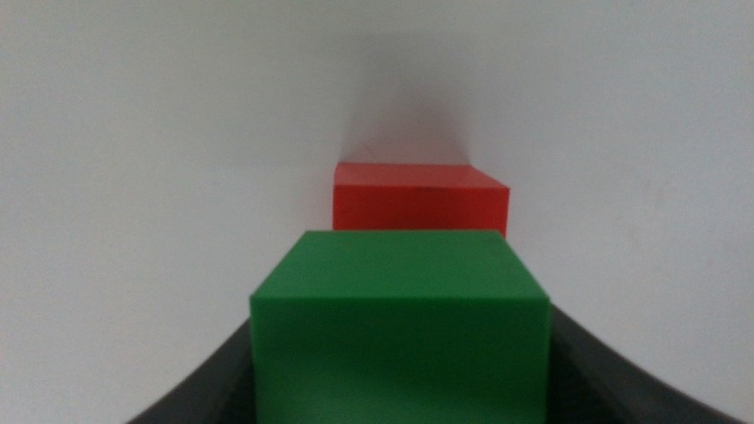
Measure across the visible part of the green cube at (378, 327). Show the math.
Actual size ≈ 5.1 cm
Opposite edges: (251, 327), (550, 327)
Apparent size = 550 - 251 = 299 px
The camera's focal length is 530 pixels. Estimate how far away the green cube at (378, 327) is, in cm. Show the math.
Depth = focal length · actual size / apparent size = 530 · 5.1 / 299 = 9.0 cm
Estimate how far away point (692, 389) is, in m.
0.22
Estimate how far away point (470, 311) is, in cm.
9.1
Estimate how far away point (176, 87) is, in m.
0.18
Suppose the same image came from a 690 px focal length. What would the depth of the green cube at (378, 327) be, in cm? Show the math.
Depth = focal length · actual size / apparent size = 690 · 5.1 / 299 = 11.8 cm
